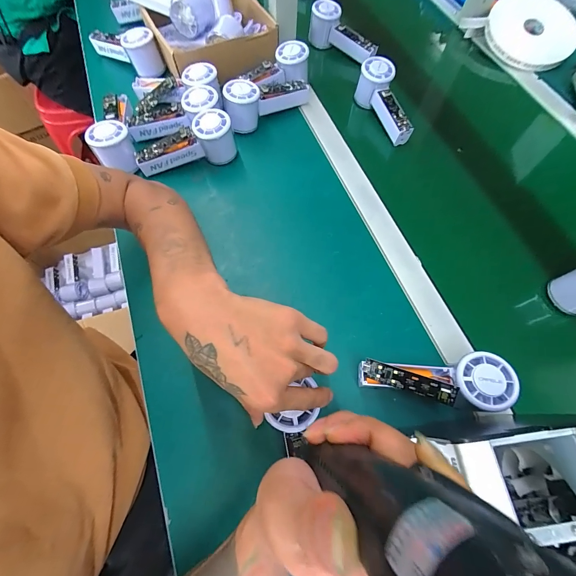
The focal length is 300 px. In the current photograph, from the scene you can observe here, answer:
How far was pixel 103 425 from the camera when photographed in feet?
1.128

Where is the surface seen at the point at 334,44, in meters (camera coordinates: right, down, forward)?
(0.096, -0.504, 0.612)

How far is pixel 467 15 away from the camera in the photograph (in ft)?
2.174

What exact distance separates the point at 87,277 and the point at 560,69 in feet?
4.410

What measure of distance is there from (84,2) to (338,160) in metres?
0.930

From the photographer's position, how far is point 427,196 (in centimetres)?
61.4

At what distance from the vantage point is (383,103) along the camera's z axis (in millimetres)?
511

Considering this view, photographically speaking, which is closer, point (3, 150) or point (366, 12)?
point (3, 150)

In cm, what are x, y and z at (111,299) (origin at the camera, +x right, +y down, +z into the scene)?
(-55.3, 3.6, 92.7)

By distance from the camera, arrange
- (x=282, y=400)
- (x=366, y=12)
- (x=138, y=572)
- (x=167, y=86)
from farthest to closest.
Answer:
(x=366, y=12), (x=167, y=86), (x=138, y=572), (x=282, y=400)

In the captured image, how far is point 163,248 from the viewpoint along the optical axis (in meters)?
0.260

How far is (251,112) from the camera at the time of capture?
493 mm

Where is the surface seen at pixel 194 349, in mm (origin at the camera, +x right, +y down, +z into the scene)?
(-70, 46, 220)

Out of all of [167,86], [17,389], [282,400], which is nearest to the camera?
[282,400]

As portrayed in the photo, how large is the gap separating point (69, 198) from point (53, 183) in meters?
0.016

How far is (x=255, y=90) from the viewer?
468 mm

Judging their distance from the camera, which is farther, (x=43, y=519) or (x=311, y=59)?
(x=311, y=59)

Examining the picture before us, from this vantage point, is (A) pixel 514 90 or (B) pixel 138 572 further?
(A) pixel 514 90

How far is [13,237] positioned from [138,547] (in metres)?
0.380

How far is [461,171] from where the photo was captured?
57.3 centimetres

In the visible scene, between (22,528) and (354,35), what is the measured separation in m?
0.854

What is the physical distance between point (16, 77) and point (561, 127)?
4.824 ft

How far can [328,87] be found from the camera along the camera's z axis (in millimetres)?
674
